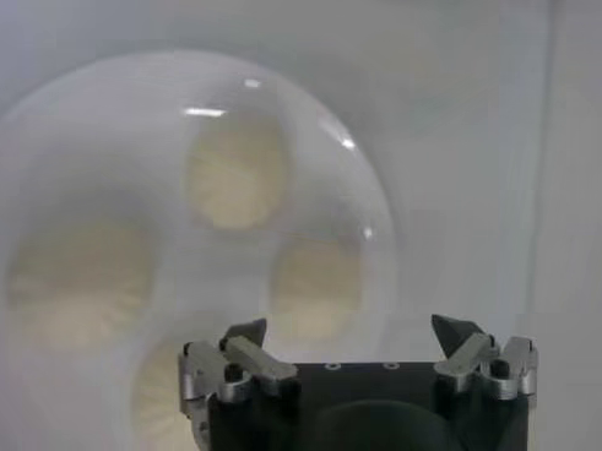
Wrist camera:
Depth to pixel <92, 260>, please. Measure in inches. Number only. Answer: 11.1
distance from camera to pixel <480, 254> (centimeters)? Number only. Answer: 42.8
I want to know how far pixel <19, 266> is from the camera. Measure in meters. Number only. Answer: 0.266
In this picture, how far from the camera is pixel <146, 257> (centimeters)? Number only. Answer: 29.6
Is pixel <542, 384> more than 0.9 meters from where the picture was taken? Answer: No.
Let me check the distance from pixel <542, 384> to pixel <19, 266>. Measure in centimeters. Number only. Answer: 50.9
